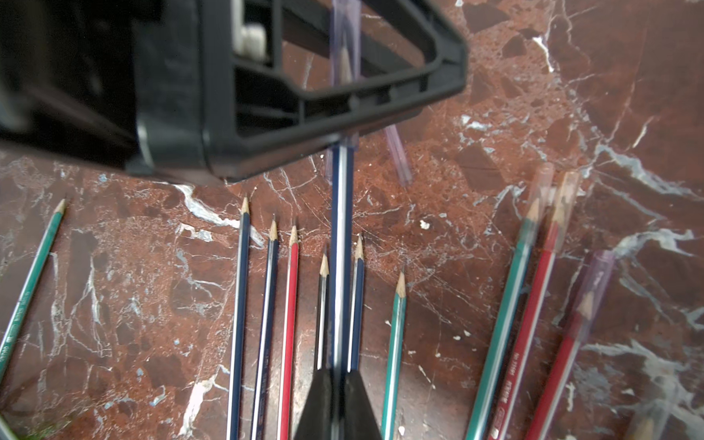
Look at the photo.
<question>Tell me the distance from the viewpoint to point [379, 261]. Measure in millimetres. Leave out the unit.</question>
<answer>176</answer>
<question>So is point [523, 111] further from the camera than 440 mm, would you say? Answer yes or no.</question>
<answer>No.</answer>
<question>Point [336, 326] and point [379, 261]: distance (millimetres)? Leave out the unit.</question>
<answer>91</answer>
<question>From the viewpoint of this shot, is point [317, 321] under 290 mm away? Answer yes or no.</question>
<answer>Yes.</answer>
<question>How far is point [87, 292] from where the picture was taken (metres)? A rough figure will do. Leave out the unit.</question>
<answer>0.22</answer>
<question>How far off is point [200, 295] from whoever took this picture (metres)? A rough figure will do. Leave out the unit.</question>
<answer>0.19</answer>
